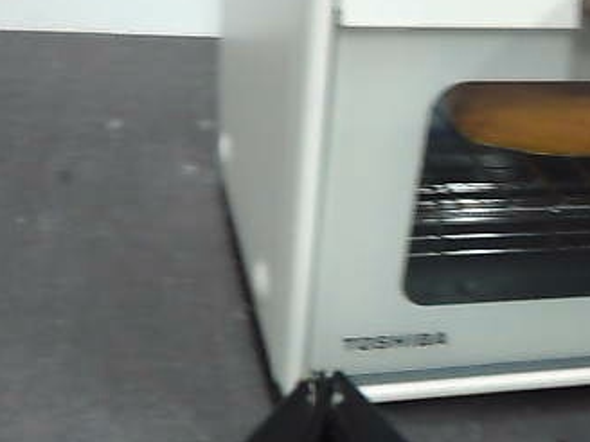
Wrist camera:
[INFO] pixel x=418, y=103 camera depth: 251 millimetres.
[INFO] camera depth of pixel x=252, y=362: 367 millimetres.
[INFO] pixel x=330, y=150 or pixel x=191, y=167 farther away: Pixel x=191, y=167.
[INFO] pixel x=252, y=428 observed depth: 333 millimetres.
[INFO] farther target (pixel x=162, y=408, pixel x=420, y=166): Pixel x=162, y=408.
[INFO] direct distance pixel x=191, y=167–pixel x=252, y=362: 194 millimetres.
